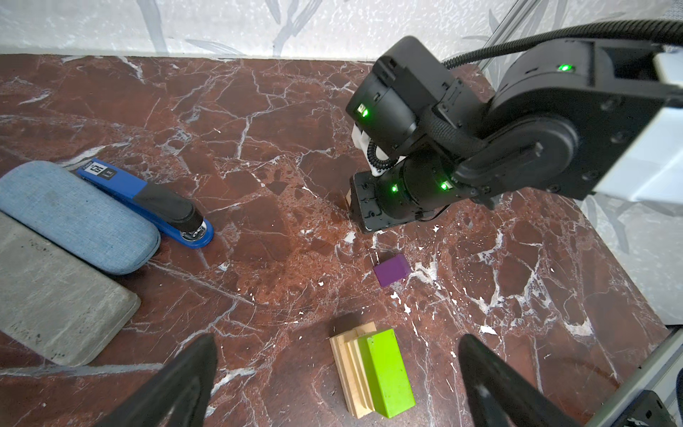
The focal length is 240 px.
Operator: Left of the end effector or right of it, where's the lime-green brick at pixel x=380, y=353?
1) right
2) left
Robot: 1) right
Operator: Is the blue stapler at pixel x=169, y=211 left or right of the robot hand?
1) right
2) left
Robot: 2) left
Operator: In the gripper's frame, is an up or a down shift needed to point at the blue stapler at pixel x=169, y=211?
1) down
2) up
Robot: 1) down
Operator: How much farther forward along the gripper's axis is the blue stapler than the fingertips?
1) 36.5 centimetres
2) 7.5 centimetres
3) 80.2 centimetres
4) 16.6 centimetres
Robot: 4) 16.6 centimetres
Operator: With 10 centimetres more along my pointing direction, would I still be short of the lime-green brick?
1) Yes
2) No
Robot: 2) No
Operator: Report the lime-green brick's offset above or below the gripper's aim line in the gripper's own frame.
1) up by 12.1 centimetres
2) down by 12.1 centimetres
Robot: 2) down by 12.1 centimetres
